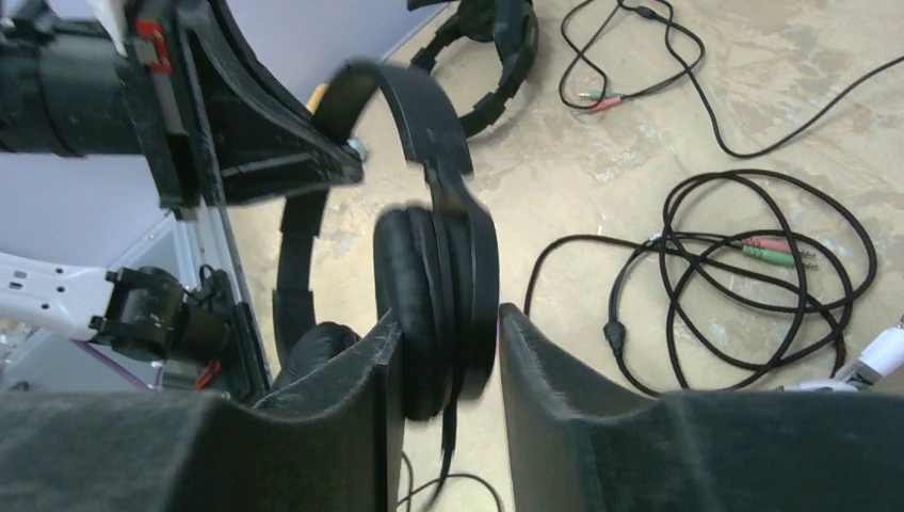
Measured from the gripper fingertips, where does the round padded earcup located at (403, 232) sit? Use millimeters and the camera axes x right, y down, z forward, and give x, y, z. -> (-15, -25, -11)
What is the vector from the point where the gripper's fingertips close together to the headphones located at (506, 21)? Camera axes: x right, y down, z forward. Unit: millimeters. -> (50, -269, 333)
